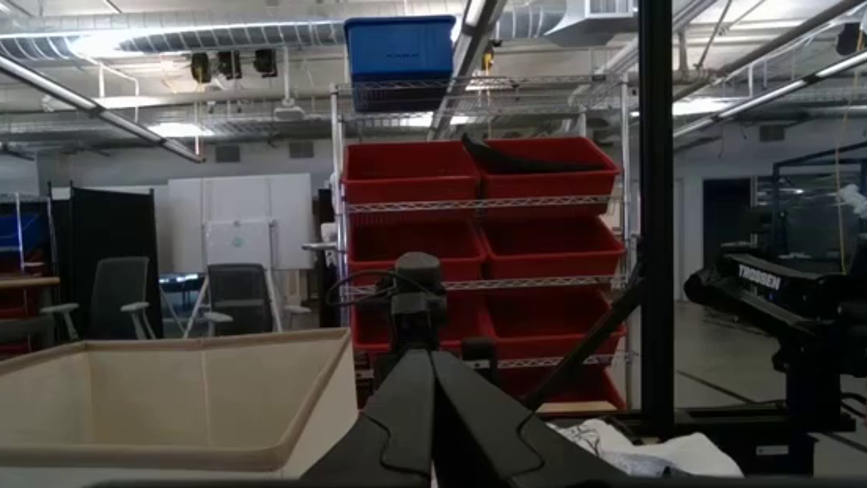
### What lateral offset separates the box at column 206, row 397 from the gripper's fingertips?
Compared with the fingertips, the box at column 206, row 397 sits off to the side by 18.7 centimeters to the left.

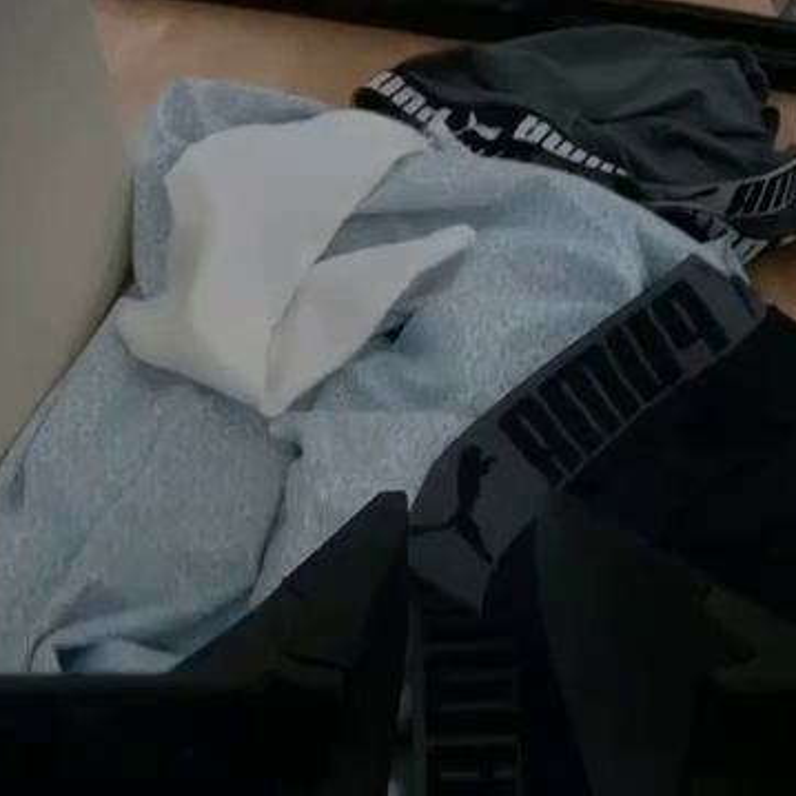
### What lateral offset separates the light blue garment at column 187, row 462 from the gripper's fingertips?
Compared with the fingertips, the light blue garment at column 187, row 462 sits off to the side by 9.2 centimeters to the left.

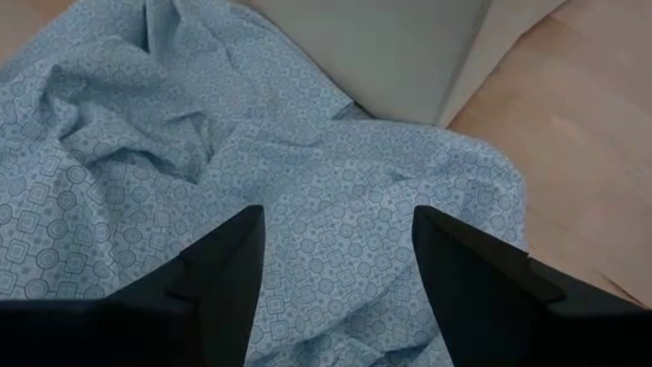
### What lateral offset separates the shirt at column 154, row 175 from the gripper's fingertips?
Compared with the fingertips, the shirt at column 154, row 175 sits off to the side by 8.5 centimeters to the left.

